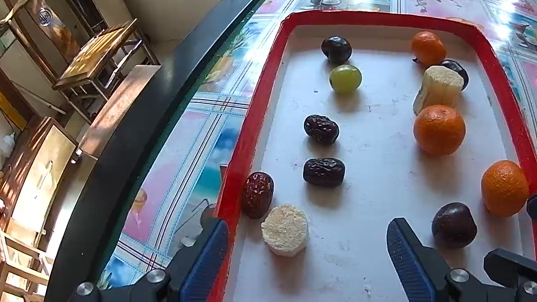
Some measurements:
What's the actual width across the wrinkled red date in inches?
Roughly 0.7 inches
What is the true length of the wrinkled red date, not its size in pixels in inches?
Roughly 1.1 inches
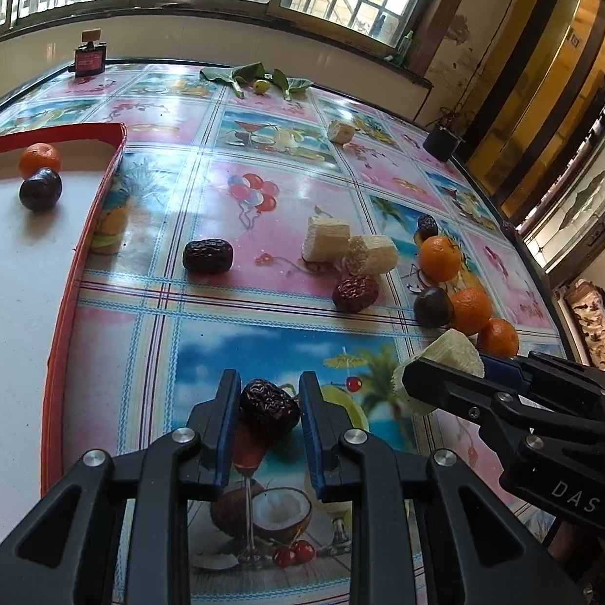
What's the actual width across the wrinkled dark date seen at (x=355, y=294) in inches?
Roughly 0.8 inches
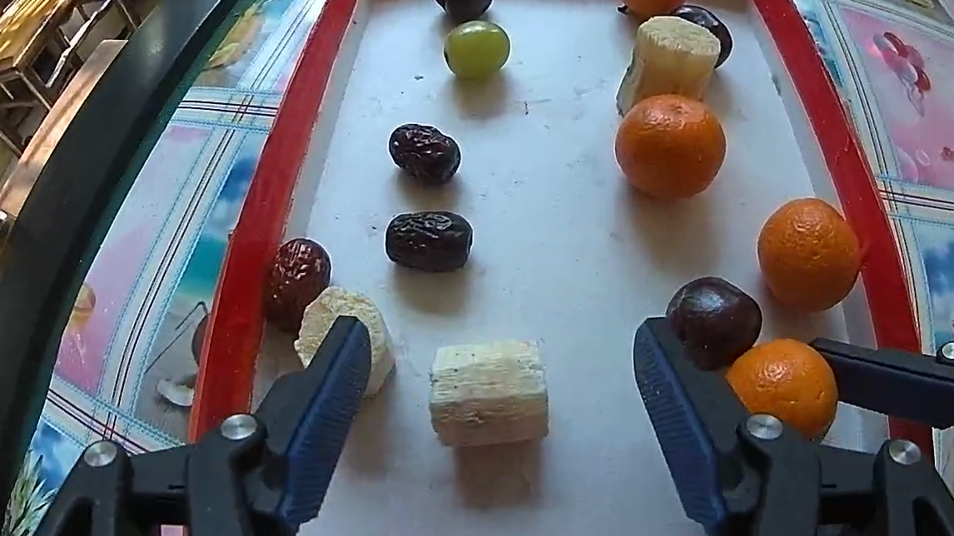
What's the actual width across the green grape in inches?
Roughly 1.0 inches
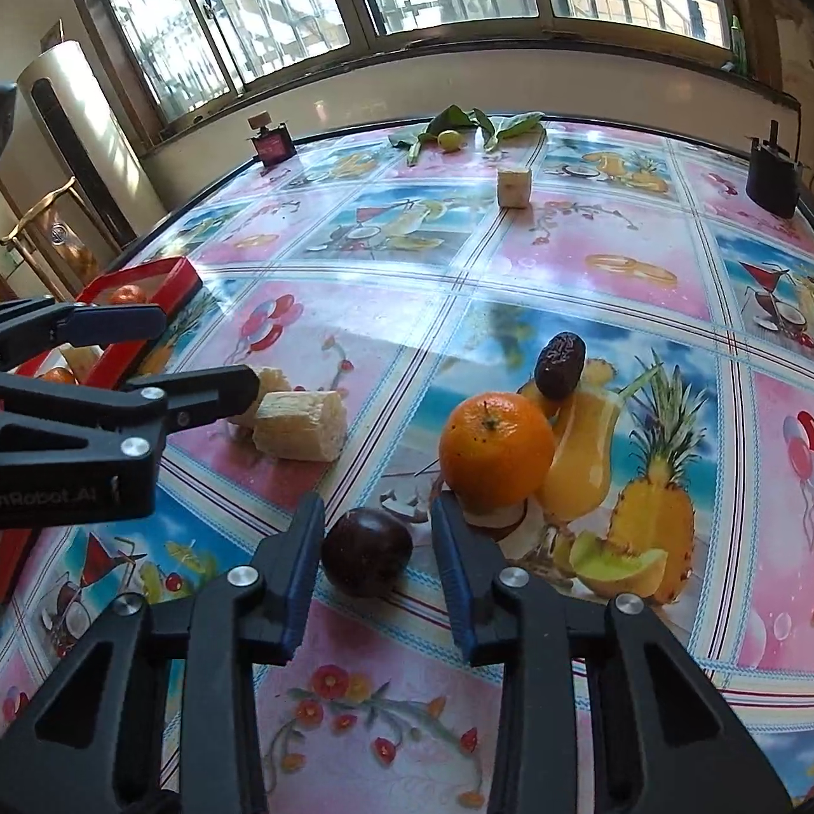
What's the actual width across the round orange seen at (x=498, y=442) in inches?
Roughly 1.4 inches
